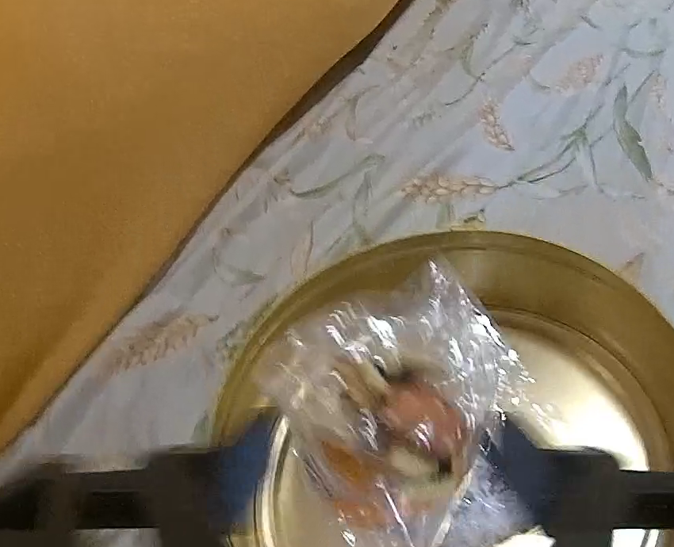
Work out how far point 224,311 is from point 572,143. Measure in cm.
Roughly 34.7cm.
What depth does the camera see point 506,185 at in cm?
Roughly 49.1cm.
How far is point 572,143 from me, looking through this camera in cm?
Roughly 51.2cm.
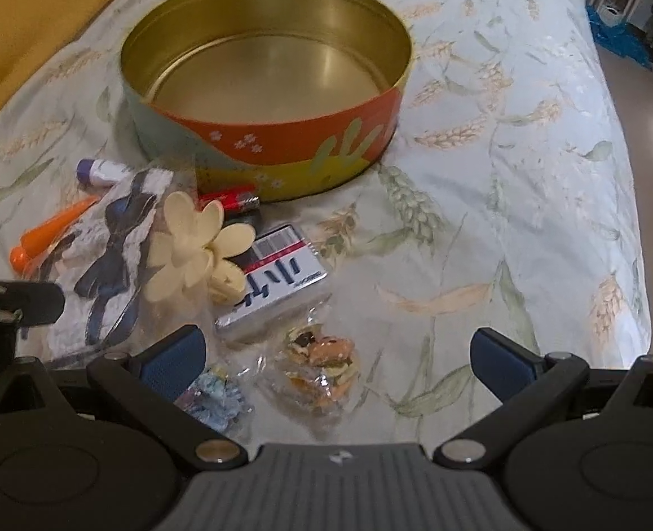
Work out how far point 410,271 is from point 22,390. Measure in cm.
Roughly 27.2cm.
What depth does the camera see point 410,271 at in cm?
Roughly 31.0cm.
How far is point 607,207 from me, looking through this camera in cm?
Roughly 35.6cm.
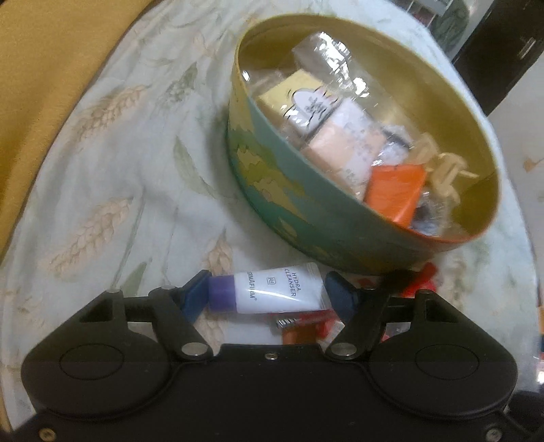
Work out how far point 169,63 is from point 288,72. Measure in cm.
Roughly 13.0cm.
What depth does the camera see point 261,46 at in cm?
Roughly 20.3cm.
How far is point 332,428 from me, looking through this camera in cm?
Roughly 3.4cm.
